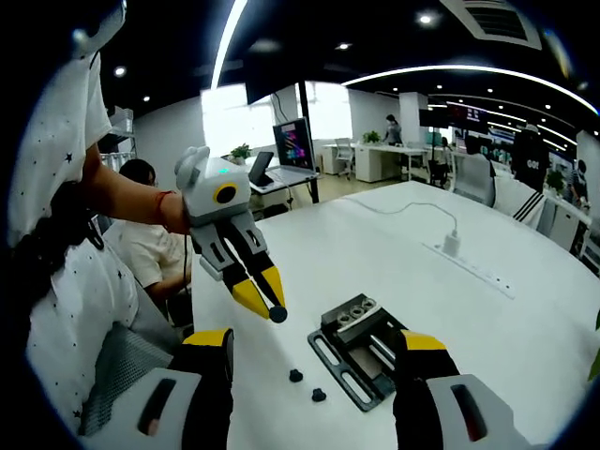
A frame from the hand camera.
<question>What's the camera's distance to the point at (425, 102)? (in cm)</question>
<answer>about 373.1 centimetres</answer>
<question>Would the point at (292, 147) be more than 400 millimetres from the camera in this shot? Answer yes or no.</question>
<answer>yes</answer>
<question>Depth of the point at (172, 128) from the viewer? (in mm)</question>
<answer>about 2866 millimetres</answer>
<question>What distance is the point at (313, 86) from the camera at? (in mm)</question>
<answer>about 3737 millimetres</answer>
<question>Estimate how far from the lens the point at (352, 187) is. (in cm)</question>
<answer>about 338.0 centimetres</answer>
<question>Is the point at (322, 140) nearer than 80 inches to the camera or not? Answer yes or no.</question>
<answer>no</answer>
